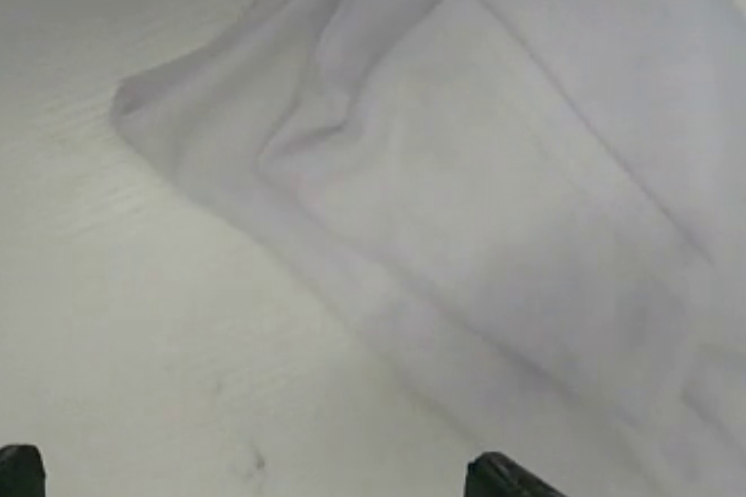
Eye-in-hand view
lateral move to align with the white cloth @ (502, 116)	Right 84 mm.
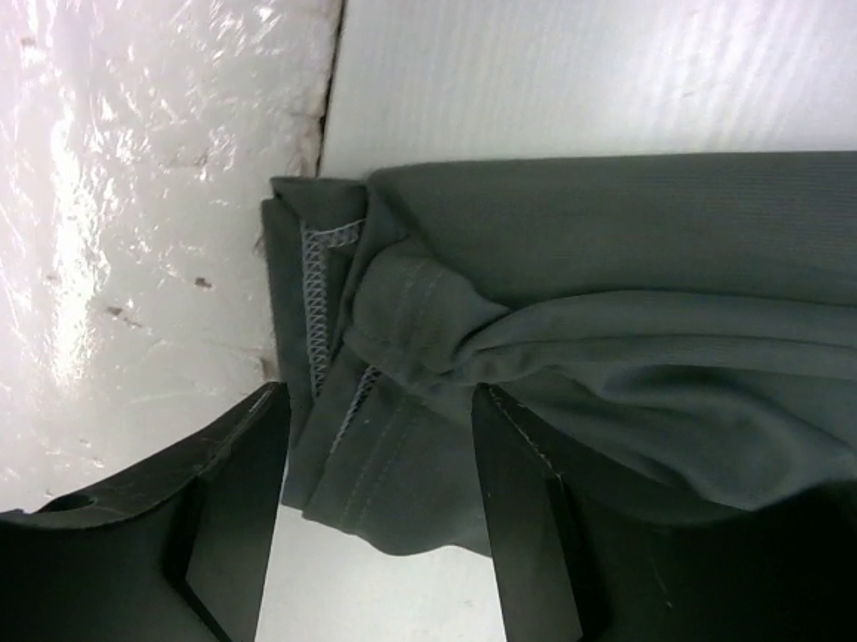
lateral move to align with the grey cloth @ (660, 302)	Right 84 mm.
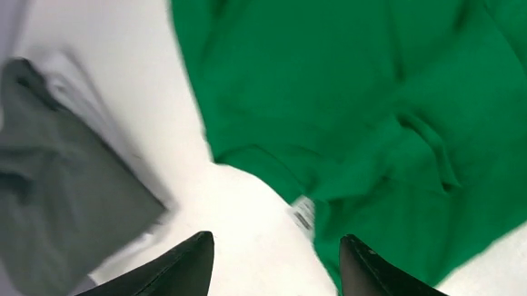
lateral move to align with the small white label	Right 17 mm.
